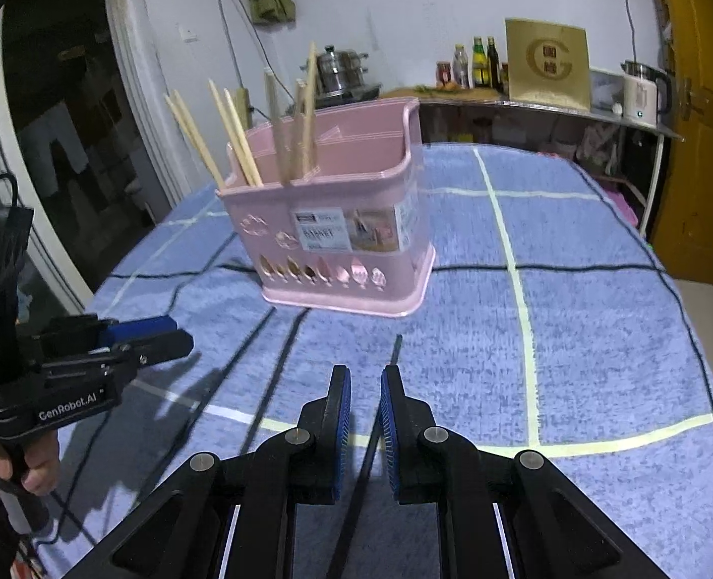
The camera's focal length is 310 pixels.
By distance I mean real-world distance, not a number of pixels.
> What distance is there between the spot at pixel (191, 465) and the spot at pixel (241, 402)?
14.8 cm.
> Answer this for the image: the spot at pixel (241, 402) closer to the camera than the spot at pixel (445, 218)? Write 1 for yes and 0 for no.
1
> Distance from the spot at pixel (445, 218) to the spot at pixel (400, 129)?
12.5 cm.
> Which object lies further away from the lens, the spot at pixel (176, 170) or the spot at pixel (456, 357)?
The spot at pixel (176, 170).
